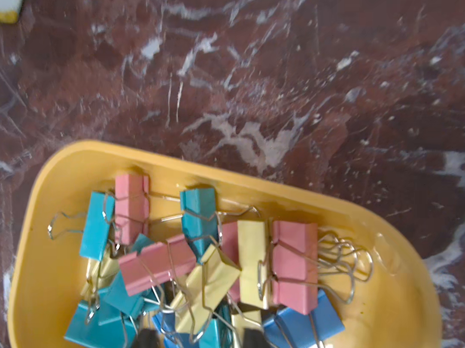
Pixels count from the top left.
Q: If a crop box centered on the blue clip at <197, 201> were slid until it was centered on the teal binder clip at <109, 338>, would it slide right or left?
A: left
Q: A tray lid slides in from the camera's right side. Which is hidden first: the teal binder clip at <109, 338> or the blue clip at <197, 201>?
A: the blue clip
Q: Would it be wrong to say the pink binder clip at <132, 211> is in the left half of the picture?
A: no
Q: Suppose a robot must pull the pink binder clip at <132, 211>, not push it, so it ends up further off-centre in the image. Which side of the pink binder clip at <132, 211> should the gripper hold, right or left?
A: left
